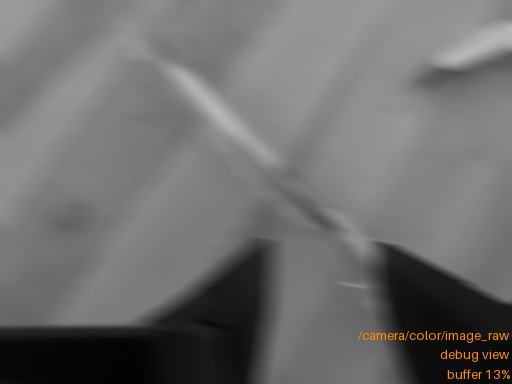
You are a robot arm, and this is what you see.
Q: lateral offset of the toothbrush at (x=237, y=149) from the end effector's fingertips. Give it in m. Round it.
Left by 0.04 meters.
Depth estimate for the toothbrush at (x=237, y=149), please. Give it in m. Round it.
About 0.16 meters.
